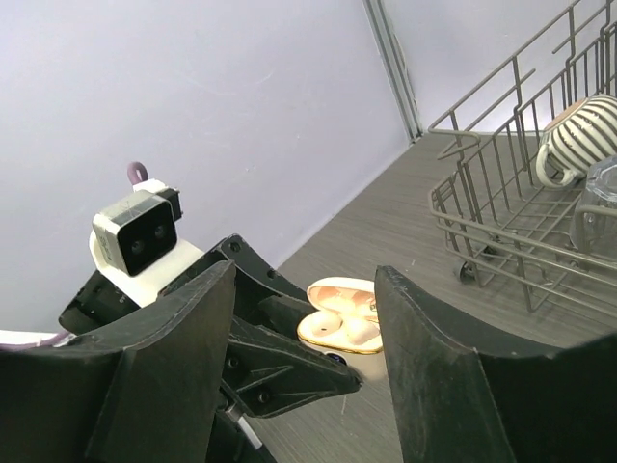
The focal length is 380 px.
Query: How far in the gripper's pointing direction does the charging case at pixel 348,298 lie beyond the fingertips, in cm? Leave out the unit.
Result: 2.2
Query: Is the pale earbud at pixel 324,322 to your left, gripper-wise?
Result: Nope.
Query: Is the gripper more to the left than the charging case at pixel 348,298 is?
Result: Yep.
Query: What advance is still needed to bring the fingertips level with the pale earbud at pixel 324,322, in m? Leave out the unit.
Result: 0.013
